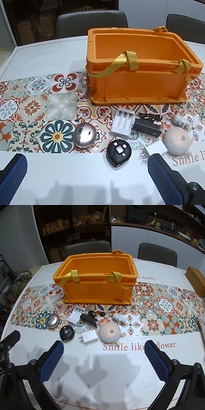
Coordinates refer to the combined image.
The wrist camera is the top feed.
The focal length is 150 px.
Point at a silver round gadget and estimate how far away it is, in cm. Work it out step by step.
Position in the image: (85, 135)
Endpoints: (80, 148), (89, 123)
Span in pixels = √((89 − 80)² + (148 − 123)²) = 27 px
Actual span ≈ 6.2 cm
Distance = focal length × actual span ÷ span in pixels = 150 × 6.2 ÷ 27 = 34.4 cm
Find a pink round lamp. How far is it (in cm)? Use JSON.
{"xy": [177, 141], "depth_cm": 29.3}
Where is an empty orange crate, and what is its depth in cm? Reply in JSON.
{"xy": [140, 69], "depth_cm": 30.9}
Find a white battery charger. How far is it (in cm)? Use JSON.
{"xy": [122, 123], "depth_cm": 36.6}
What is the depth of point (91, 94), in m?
0.417
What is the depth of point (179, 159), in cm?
29.9
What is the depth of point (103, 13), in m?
0.645
